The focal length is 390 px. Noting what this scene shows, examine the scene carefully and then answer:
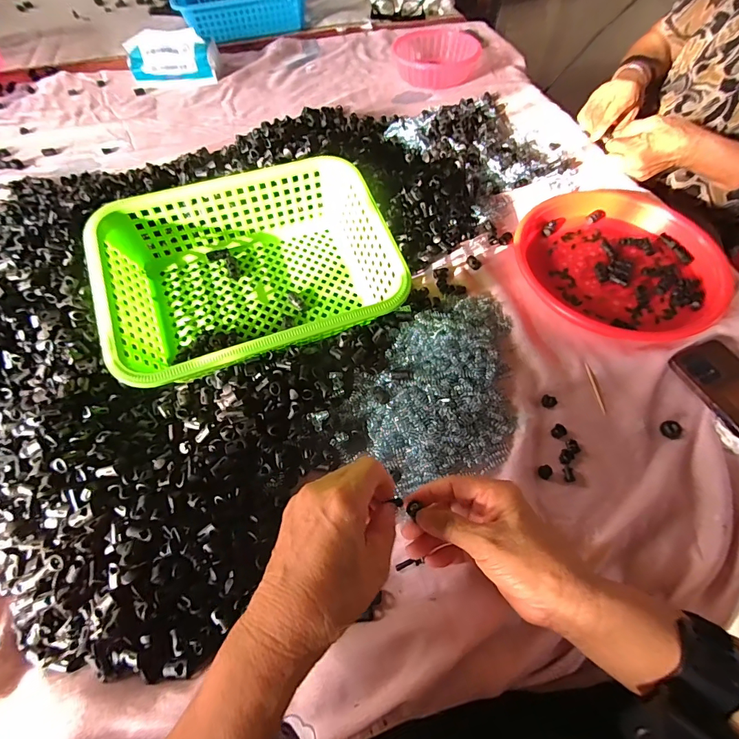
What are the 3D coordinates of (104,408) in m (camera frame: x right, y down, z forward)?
(-0.267, 0.039, 0.391)

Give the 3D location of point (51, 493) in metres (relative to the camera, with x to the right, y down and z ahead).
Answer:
(-0.277, 0.108, 0.338)

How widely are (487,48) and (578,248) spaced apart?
623 millimetres

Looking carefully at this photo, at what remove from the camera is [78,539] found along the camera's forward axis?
1.068ft

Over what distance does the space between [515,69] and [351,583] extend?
996mm

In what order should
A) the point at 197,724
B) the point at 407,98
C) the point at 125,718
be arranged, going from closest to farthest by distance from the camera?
the point at 197,724 → the point at 125,718 → the point at 407,98

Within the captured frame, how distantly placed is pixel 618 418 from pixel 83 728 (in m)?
0.526

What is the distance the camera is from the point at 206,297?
0.466m

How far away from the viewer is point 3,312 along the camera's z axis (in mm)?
415

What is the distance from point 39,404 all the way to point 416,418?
371 mm

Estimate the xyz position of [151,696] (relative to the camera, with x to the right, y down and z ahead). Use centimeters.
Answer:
(-16.1, 24.1, 28.7)

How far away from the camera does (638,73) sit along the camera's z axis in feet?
2.195

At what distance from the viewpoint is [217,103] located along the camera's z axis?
29.74 inches

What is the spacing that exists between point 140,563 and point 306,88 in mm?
863

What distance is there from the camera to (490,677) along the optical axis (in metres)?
0.285

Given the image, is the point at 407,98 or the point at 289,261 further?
the point at 407,98

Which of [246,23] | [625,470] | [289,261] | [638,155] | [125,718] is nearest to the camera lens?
[125,718]

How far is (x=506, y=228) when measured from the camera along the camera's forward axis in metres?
0.568

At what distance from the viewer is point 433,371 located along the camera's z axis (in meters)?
0.417

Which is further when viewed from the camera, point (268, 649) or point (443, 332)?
point (443, 332)

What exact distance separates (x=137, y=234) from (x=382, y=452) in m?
0.365

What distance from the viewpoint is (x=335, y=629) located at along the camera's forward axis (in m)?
0.219

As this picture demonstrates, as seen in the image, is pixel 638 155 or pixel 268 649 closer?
pixel 268 649
